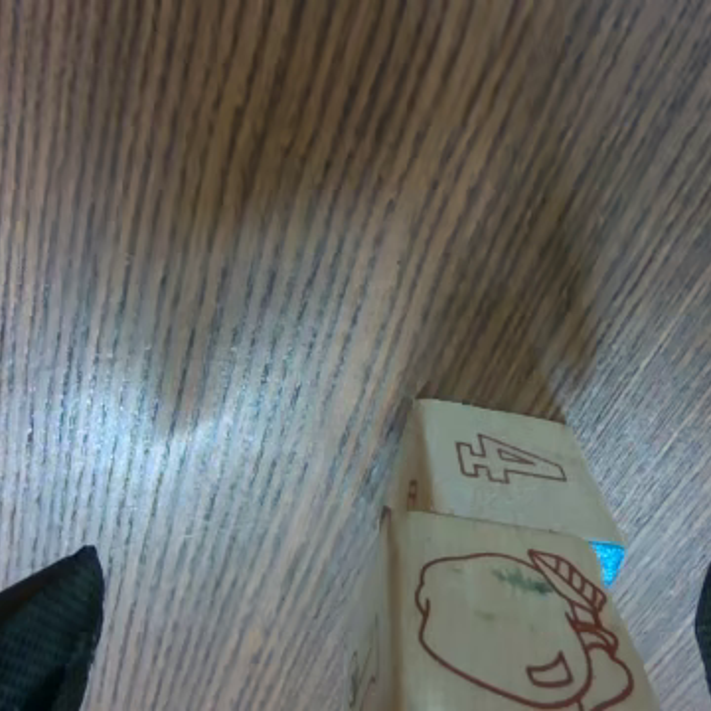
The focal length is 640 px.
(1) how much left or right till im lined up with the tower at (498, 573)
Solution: 1.2 centimeters to the right.
